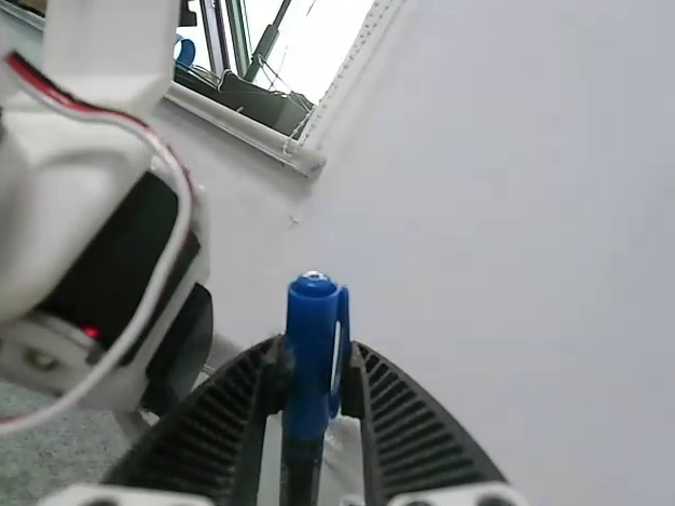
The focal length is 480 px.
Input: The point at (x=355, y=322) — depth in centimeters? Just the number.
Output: 52.4
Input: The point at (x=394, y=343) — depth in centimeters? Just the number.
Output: 49.5
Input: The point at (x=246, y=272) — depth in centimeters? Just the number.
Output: 60.9
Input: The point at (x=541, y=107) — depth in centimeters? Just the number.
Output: 47.0
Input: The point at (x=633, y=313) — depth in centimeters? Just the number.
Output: 39.7
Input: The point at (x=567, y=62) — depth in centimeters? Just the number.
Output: 46.4
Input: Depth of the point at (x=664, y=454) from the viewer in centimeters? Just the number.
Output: 36.9
